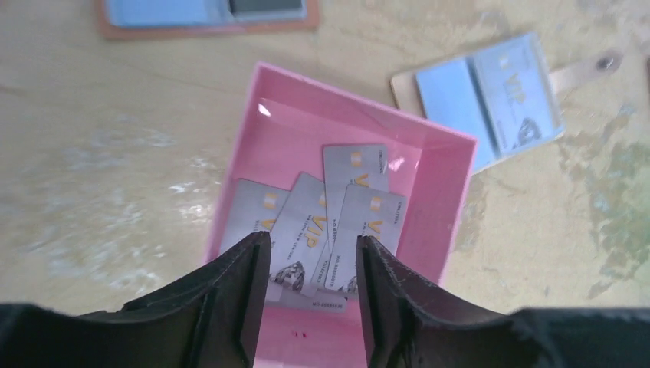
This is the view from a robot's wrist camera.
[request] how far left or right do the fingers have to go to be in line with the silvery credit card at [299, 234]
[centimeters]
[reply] Probably 1.6 cm left.
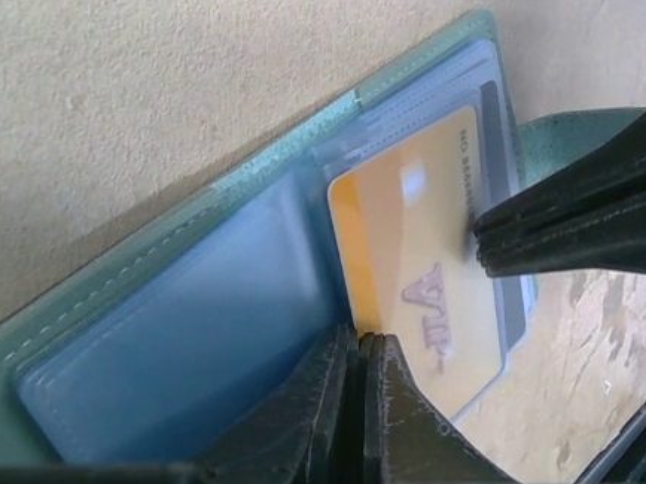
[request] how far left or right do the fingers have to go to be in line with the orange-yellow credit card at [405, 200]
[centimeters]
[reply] Probably 1.0 cm right.
